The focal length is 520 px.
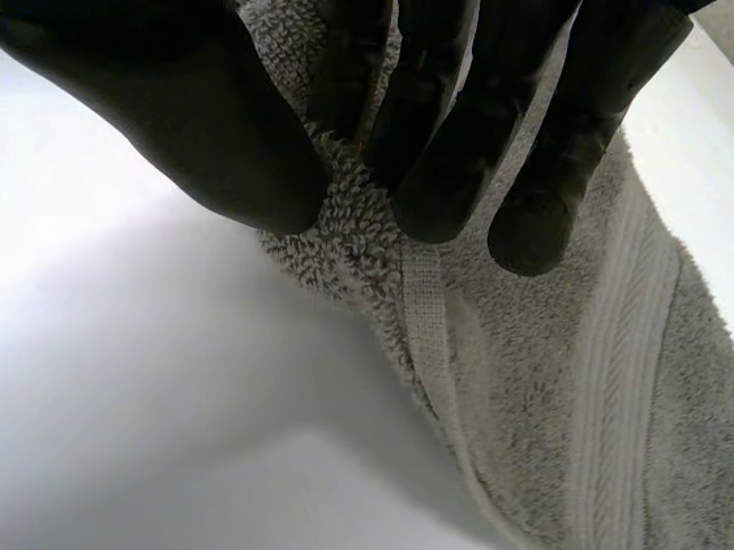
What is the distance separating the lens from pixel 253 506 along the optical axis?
6.84 inches

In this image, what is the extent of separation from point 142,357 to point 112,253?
0.041m

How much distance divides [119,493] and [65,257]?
0.278ft

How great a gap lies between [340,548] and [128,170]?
0.537ft

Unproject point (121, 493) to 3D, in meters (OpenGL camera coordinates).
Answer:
(-0.079, -0.070, -0.164)

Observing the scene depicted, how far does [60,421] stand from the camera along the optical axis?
0.544 feet

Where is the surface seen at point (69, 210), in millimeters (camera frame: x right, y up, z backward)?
(-111, 24, -191)

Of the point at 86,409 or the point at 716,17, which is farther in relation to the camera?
the point at 716,17

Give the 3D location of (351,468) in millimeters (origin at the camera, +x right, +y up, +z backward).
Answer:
(-6, -71, -189)

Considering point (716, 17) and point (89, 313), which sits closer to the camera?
point (89, 313)

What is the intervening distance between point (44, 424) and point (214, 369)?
5.5cm

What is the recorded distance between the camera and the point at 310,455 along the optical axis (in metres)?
0.186

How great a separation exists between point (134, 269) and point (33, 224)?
0.039m

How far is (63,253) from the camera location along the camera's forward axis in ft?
0.605

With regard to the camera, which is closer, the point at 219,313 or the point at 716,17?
the point at 219,313

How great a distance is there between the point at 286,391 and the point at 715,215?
359 mm

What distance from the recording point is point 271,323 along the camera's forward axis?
0.652ft

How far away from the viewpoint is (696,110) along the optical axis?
1.540 feet

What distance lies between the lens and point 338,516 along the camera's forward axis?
18.1 centimetres

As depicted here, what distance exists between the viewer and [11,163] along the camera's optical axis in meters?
0.189

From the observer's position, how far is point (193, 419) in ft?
0.584
